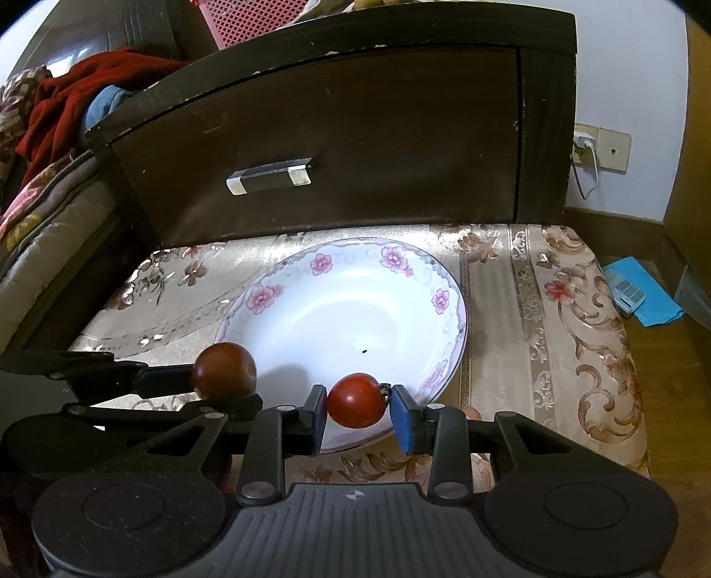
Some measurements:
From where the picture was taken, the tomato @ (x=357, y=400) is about 5.1 inches away.
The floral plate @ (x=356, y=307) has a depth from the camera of 10.0 inches.
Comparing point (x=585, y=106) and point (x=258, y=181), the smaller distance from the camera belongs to point (x=258, y=181).
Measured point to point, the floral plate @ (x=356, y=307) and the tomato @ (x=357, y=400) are 5.1 inches apart.
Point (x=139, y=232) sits 15.5 inches from the camera.
